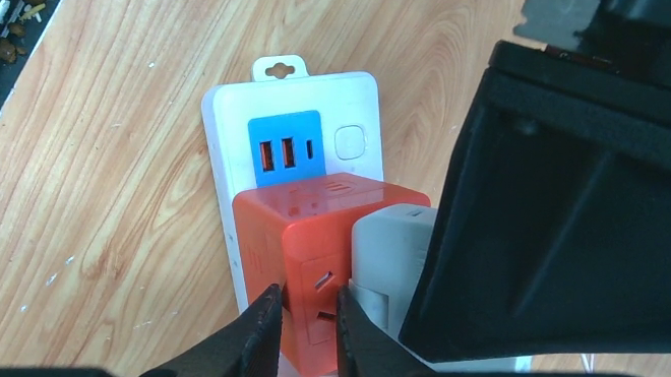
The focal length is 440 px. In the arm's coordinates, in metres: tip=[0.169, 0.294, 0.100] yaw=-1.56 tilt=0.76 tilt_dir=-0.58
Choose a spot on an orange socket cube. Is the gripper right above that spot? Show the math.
Orange socket cube: at (295, 217)
Going straight down, the gripper lands at: (308, 293)
Gap right in the picture ≈ -0.004 m
Gap up in the picture ≈ 0.027 m
Picture right, in the arm's axes = (cos(yaw), sin(yaw)) = (cos(-1.56), sin(-1.56)) = (0.011, -1.000)
Picture up, in the arm's axes = (-sin(yaw), cos(yaw)) = (1.000, 0.011)
Move = gap right × picture right + gap up × picture up = -0.004 × (0.011, -1.000) + 0.027 × (1.000, 0.011) = (0.027, 0.004) m
Goal = tip + move = (0.169, 0.294) + (0.027, 0.004) = (0.196, 0.298) m
Distance to move = √(0.027² + 0.004²) = 0.027 m
Lined up (within 0.02 m)? 0.027 ≥ 0.02, so no
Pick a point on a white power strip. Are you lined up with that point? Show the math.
White power strip: at (340, 93)
Going straight down, the gripper lands at: (308, 293)
Gap right in the picture ≈ 0.040 m
Gap up in the picture ≈ 0.069 m
Picture right, in the arm's axes = (cos(yaw), sin(yaw)) = (cos(-1.56), sin(-1.56)) = (0.011, -1.000)
Picture up, in the arm's axes = (-sin(yaw), cos(yaw)) = (1.000, 0.011)
Move = gap right × picture right + gap up × picture up = 0.040 × (0.011, -1.000) + 0.069 × (1.000, 0.011) = (0.069, -0.039) m
Goal = tip + move = (0.169, 0.294) + (0.069, -0.039) = (0.238, 0.255) m
Distance to move = √(0.069² + (-0.039)²) = 0.079 m
Lined up (within 0.02 m)? 0.079 ≥ 0.02, so no
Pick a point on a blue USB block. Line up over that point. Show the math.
Blue USB block: at (286, 136)
Going straight down, the gripper lands at: (308, 293)
Gap right in the picture ≈ 0.015 m, ignoring height (the point only appears left of the landing spot because of the viewpoint)
Gap up in the picture ≈ 0.051 m
Picture right, in the arm's axes = (cos(yaw), sin(yaw)) = (cos(-1.56), sin(-1.56)) = (0.011, -1.000)
Picture up, in the arm's axes = (-sin(yaw), cos(yaw)) = (1.000, 0.011)
Move = gap right × picture right + gap up × picture up = 0.015 × (0.011, -1.000) + 0.051 × (1.000, 0.011) = (0.051, -0.014) m
Goal = tip + move = (0.169, 0.294) + (0.051, -0.014) = (0.220, 0.280) m
Distance to move = √(0.051² + (-0.014)²) = 0.053 m
Lined up to begin with (within 0.02 m)? 0.053 ≥ 0.02, so no
